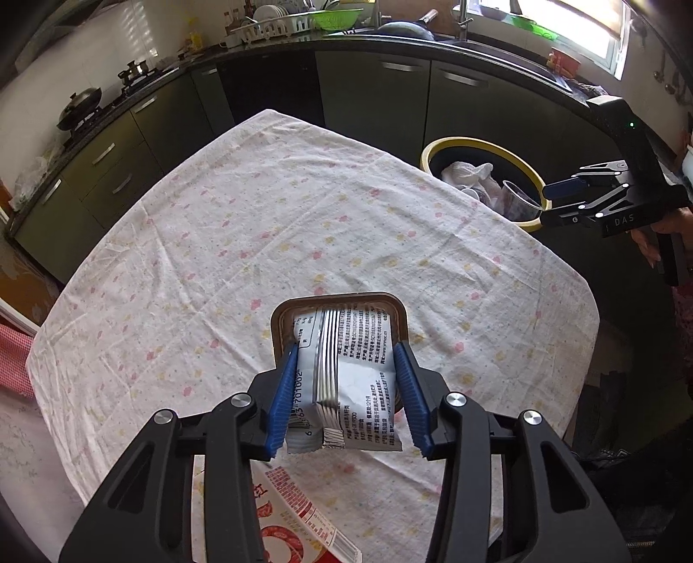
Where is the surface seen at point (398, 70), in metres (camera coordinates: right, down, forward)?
(0.157, -0.622, 0.572)

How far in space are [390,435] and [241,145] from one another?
1.316 feet

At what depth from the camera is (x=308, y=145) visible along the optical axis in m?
0.33

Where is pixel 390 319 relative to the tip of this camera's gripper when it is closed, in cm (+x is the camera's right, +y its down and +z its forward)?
(2.5, -1.7, 1.1)

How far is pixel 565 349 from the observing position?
173 mm

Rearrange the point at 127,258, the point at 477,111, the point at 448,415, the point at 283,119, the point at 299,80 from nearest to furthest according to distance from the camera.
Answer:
1. the point at 448,415
2. the point at 127,258
3. the point at 283,119
4. the point at 477,111
5. the point at 299,80

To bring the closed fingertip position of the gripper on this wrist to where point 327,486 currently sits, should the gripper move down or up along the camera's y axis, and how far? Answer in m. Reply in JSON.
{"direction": "down", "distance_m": 0.102}

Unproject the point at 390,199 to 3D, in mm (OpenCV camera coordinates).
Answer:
(48, -90, 267)

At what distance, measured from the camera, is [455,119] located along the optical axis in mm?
617

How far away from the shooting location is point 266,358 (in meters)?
0.19

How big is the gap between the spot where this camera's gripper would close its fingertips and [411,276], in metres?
0.11

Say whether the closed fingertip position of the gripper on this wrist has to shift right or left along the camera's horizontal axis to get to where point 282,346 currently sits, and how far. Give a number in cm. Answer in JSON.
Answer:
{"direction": "left", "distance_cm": 3.2}

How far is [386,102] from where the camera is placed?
0.69 m

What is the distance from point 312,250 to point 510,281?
185 millimetres

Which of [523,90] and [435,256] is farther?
[523,90]

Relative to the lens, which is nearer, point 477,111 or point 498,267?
point 498,267

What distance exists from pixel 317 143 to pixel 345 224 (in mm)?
165

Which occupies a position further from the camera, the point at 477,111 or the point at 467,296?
the point at 477,111

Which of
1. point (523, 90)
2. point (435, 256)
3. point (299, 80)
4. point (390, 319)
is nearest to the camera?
point (390, 319)

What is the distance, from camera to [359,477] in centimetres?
14.6

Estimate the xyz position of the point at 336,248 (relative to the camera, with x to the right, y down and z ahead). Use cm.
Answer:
(-0.7, -3.4, 24.1)

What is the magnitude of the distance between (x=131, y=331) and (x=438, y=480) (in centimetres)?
30.9

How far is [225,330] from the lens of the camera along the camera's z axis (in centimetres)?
20.8

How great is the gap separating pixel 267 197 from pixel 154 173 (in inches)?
53.48

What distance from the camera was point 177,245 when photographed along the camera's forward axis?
262 mm

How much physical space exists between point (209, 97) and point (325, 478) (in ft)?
5.28

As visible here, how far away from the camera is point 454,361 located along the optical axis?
0.18 metres
